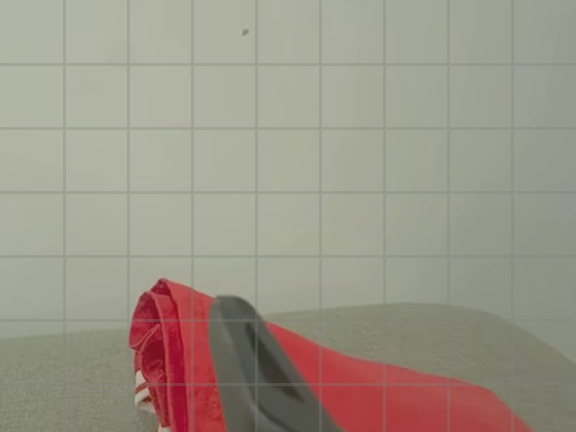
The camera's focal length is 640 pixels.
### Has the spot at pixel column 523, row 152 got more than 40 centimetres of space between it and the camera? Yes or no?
yes

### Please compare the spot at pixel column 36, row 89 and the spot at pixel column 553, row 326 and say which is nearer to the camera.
the spot at pixel column 36, row 89

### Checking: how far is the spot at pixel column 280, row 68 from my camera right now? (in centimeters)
59.0 centimetres

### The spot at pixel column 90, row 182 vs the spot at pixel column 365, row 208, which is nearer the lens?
the spot at pixel column 90, row 182

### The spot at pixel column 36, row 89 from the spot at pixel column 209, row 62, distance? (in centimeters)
15.4 centimetres

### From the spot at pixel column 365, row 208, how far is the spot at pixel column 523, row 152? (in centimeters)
15.9 centimetres

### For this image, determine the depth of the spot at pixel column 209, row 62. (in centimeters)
56.7 centimetres

